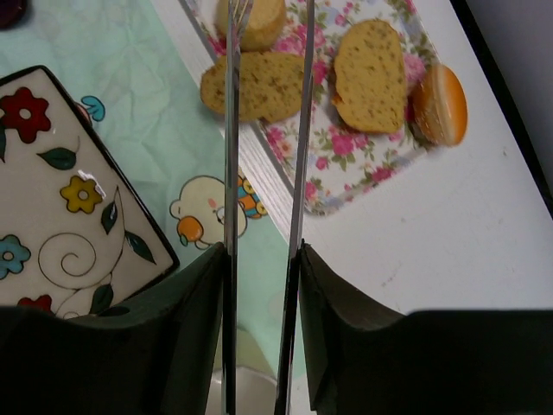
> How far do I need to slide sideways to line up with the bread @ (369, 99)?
9.7 centimeters right.
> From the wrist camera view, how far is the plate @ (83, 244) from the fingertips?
~22.5 centimeters.
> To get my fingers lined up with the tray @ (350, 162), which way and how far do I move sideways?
8.3 centimeters right.
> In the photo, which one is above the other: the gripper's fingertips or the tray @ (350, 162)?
The tray @ (350, 162).
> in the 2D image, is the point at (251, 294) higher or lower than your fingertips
Lower.
